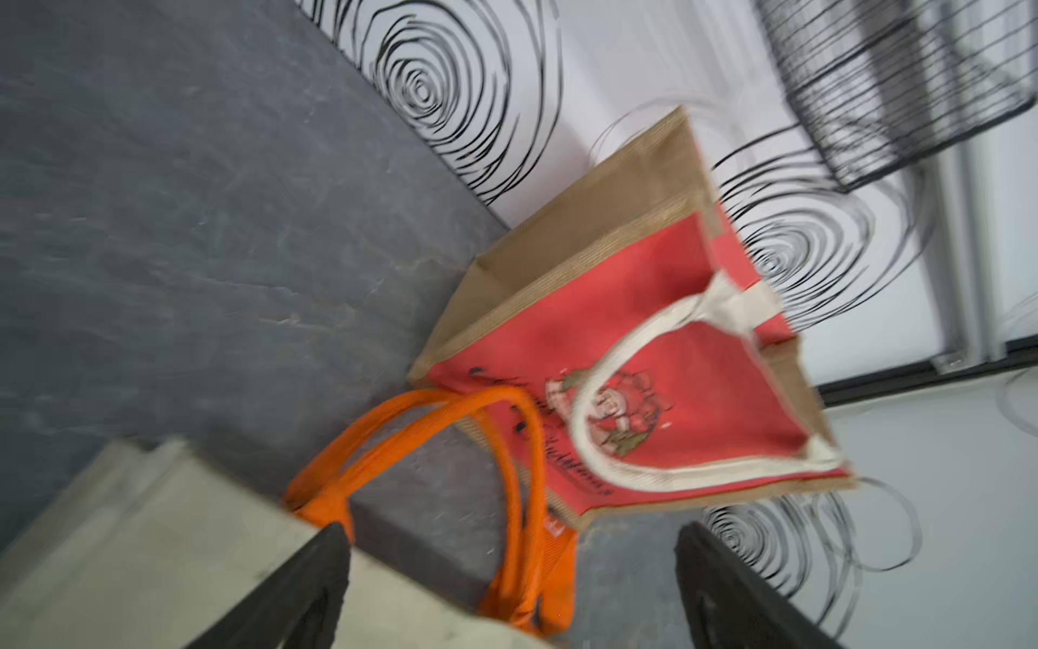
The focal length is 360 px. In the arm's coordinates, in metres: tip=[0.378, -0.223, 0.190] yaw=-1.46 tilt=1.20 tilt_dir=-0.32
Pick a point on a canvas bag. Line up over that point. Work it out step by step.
Canvas bag: pixel (629, 264)
Spot straight below the gripper: (276, 549)
Error right in the picture ≈ 0.079 m
Error up in the picture ≈ 0.127 m
Picture right, in the arm's axes = (cos(yaw), sin(yaw)) = (cos(-1.46), sin(-1.46)) = (0.111, -0.994)
Picture up, in the arm's axes = (-sin(yaw), cos(yaw)) = (0.994, 0.111)
Move = error right × picture right + error up × picture up = 0.079 × (0.111, -0.994) + 0.127 × (0.994, 0.111) = (0.135, -0.064) m
Goal = tip + move = (0.378, -0.223) + (0.135, -0.064) = (0.513, -0.287) m
Length of the move = √(0.135² + (-0.064)²) = 0.149 m
Lined up before moving (within 0.02 m)? 0.149 ≥ 0.02, so no
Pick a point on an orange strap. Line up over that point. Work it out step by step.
Orange strap: pixel (538, 569)
Spot straight below the gripper: (276, 549)
Error right in the picture ≈ 0.188 m
Error up in the picture ≈ -0.010 m
Picture right, in the arm's axes = (cos(yaw), sin(yaw)) = (cos(-1.46), sin(-1.46)) = (0.111, -0.994)
Picture up, in the arm's axes = (-sin(yaw), cos(yaw)) = (0.994, 0.111)
Move = error right × picture right + error up × picture up = 0.188 × (0.111, -0.994) + (-0.010) × (0.994, 0.111) = (0.011, -0.188) m
Goal = tip + move = (0.378, -0.223) + (0.011, -0.188) = (0.389, -0.411) m
Length of the move = √(0.011² + (-0.188)²) = 0.188 m
Lined up before moving (within 0.02 m)? 0.188 ≥ 0.02, so no
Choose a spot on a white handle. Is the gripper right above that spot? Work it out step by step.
White handle: pixel (733, 309)
Spot straight below the gripper: (276, 549)
Error right in the picture ≈ 0.110 m
Error up in the picture ≈ 0.097 m
Picture right, in the arm's axes = (cos(yaw), sin(yaw)) = (cos(-1.46), sin(-1.46)) = (0.111, -0.994)
Picture up, in the arm's axes = (-sin(yaw), cos(yaw)) = (0.994, 0.111)
Move = error right × picture right + error up × picture up = 0.110 × (0.111, -0.994) + 0.097 × (0.994, 0.111) = (0.109, -0.099) m
Goal = tip + move = (0.378, -0.223) + (0.109, -0.099) = (0.487, -0.322) m
Length of the move = √(0.109² + (-0.099)²) = 0.147 m
Lined up (within 0.02 m)? 0.147 ≥ 0.02, so no
